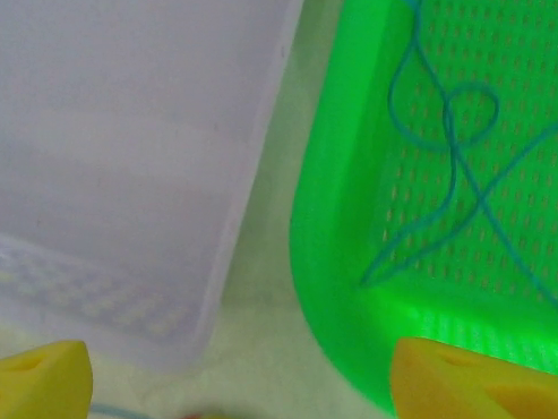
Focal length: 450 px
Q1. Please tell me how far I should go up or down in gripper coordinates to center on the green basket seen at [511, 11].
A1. up: 56 millimeters

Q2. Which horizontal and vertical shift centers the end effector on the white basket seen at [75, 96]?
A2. left: 97 millimeters, up: 8 millimeters

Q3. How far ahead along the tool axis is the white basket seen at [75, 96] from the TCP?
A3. approx. 197 millimeters

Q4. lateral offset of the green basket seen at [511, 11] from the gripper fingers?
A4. right: 148 millimeters

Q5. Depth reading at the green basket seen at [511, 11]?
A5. approx. 238 millimeters

